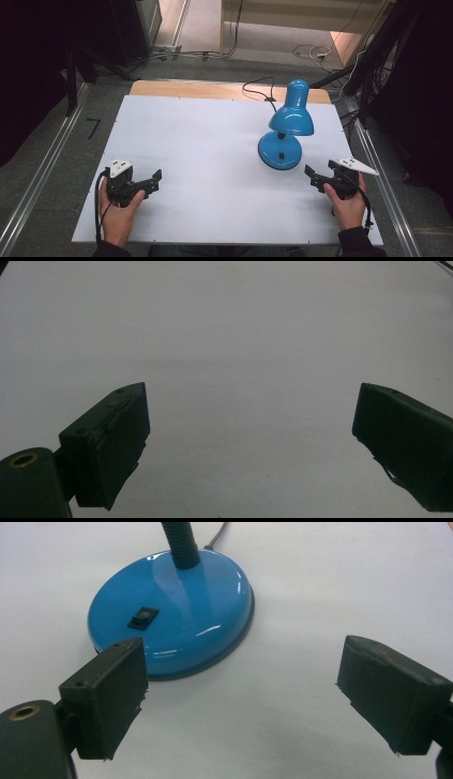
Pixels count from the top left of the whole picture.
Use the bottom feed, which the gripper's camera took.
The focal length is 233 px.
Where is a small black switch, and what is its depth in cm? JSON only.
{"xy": [143, 619], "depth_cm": 17.0}
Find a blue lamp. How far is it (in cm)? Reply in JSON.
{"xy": [176, 613], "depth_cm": 17.4}
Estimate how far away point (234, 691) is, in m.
0.157
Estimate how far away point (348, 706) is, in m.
0.142
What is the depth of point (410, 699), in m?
0.066
